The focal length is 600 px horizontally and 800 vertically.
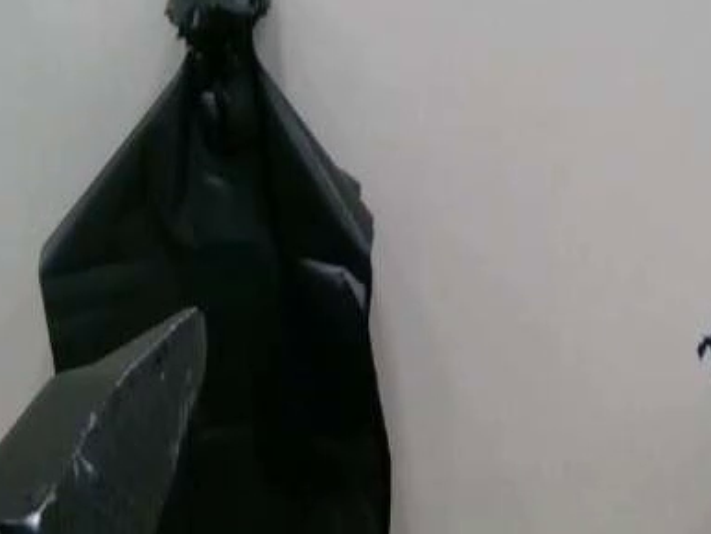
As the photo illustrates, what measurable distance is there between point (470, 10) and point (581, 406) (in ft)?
0.899

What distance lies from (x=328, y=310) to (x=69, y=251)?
20.4 centimetres

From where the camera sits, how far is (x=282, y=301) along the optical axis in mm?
510

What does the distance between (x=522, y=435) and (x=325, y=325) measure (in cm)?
20.0

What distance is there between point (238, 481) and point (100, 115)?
0.876ft

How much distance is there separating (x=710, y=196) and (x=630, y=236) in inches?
2.74

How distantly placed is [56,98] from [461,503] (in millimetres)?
444

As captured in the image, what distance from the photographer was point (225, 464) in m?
0.539

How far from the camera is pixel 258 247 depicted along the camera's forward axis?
0.513 meters

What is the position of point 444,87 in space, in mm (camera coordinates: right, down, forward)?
(75, -111, 499)

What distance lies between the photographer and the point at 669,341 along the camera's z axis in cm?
50.5

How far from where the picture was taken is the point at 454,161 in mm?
505

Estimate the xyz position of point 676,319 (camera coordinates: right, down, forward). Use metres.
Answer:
(0.282, 0.034, 0.502)

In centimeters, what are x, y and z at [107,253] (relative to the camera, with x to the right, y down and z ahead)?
(-19.4, -0.7, 48.5)

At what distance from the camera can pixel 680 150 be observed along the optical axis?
1.593 feet

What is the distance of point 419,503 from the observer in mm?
546

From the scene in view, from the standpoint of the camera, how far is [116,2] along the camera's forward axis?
515 millimetres

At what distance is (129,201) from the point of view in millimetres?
488
